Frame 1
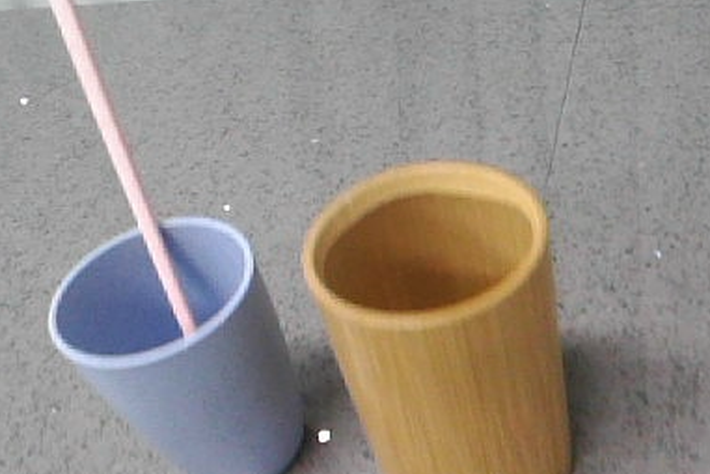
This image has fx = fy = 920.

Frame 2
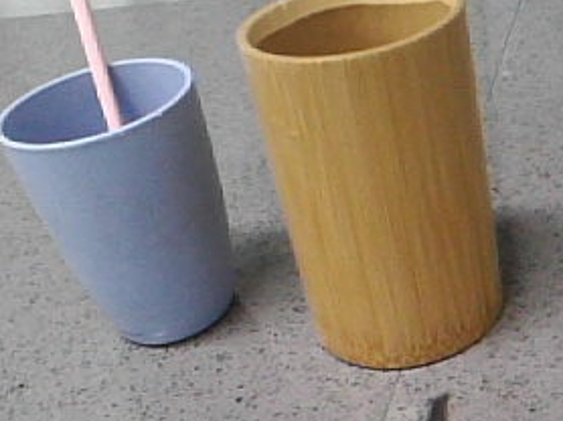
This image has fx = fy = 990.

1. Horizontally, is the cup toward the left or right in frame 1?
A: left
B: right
A
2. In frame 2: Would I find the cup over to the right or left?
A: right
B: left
B
